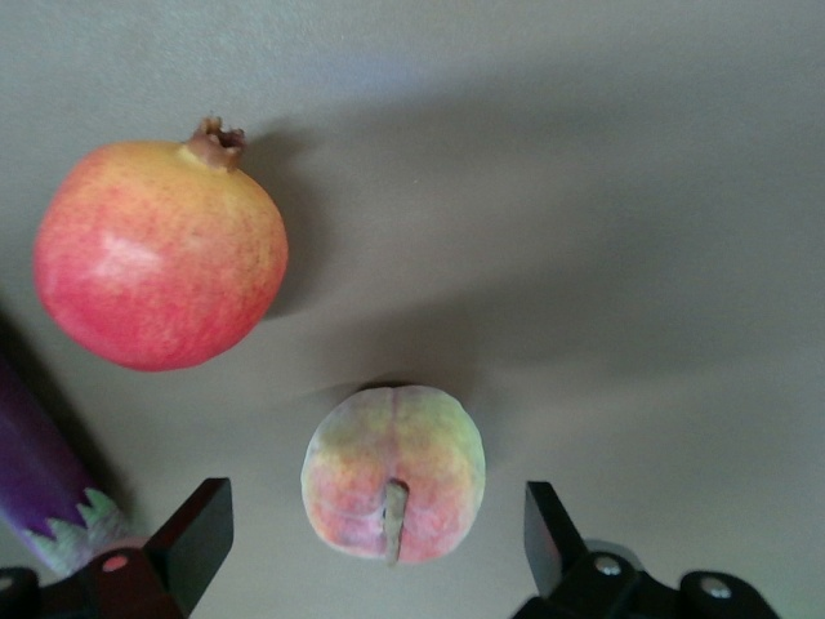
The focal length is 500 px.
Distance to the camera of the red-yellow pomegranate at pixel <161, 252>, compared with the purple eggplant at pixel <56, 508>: closer.
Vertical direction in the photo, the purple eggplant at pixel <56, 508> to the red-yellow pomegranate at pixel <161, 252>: up.
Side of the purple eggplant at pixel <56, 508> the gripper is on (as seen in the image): right
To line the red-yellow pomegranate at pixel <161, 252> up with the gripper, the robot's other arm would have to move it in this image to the right.
